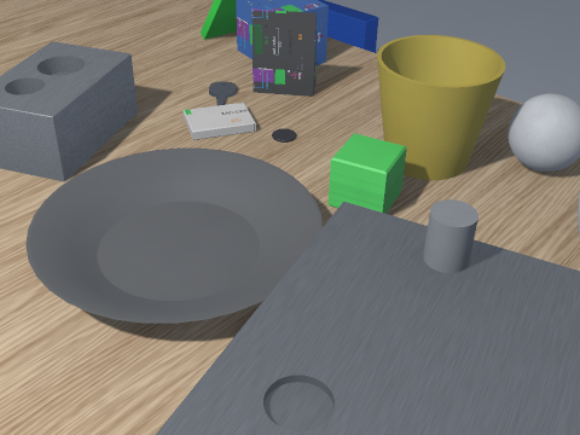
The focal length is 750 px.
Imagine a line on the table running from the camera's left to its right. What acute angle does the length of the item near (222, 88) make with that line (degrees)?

88 degrees.

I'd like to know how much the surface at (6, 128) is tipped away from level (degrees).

90 degrees.

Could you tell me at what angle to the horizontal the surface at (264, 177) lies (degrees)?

31 degrees.

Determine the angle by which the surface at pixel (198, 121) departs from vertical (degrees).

90 degrees.

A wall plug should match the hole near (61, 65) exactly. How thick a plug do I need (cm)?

3.6 centimetres.

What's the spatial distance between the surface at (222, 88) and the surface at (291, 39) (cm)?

7.6 centimetres.

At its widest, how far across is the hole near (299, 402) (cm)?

3.0 centimetres.

